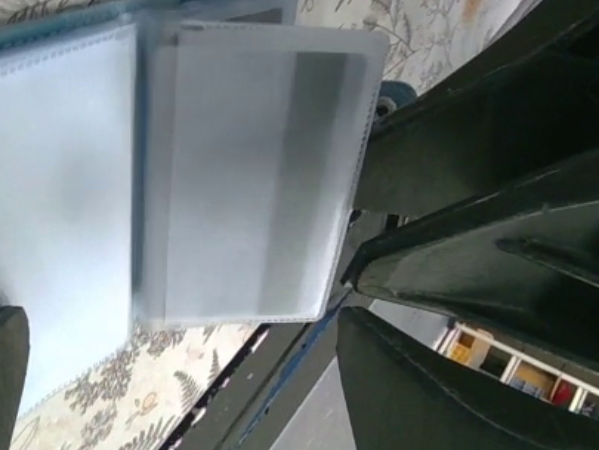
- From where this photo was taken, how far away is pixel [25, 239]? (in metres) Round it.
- Estimated at 0.13 metres.
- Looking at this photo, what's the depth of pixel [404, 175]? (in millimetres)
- Somewhere near 193 millimetres.
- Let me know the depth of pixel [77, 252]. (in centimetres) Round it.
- Its depth is about 15 centimetres.
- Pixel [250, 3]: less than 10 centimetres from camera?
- no
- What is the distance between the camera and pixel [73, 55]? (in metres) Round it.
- Roughly 0.13 metres.
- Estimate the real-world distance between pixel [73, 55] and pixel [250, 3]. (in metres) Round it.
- I get 0.07 metres.
